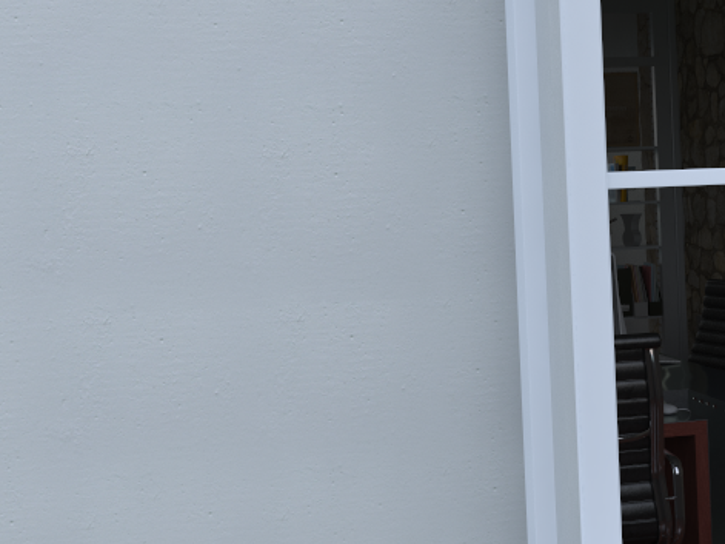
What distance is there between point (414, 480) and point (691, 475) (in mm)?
2212

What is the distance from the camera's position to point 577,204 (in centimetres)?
180

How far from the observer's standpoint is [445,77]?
1.90 metres

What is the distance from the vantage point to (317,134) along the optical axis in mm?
1882

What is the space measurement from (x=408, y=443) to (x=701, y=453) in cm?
218

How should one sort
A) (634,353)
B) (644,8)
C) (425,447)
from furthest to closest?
(644,8) > (634,353) > (425,447)

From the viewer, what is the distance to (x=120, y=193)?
186 centimetres

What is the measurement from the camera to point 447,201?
1.90m

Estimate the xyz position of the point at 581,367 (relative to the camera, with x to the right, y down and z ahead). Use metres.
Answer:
(0.29, 0.13, 1.81)

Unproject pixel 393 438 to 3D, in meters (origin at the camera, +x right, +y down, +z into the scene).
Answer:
(0.04, 0.23, 1.91)

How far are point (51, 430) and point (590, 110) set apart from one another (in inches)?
32.6

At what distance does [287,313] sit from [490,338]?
0.29m

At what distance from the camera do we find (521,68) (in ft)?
5.81

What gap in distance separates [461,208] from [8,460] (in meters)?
0.69

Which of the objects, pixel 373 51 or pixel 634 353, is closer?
pixel 373 51

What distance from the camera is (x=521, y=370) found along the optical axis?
1836 millimetres

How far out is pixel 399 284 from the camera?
190 cm

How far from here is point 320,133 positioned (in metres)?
1.88

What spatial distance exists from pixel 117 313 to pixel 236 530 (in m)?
0.33

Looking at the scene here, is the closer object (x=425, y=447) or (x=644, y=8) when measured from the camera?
(x=425, y=447)

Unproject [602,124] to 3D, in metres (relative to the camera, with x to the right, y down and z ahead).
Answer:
(0.32, -0.20, 1.80)

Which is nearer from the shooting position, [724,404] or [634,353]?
[634,353]

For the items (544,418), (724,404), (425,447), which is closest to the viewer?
(544,418)
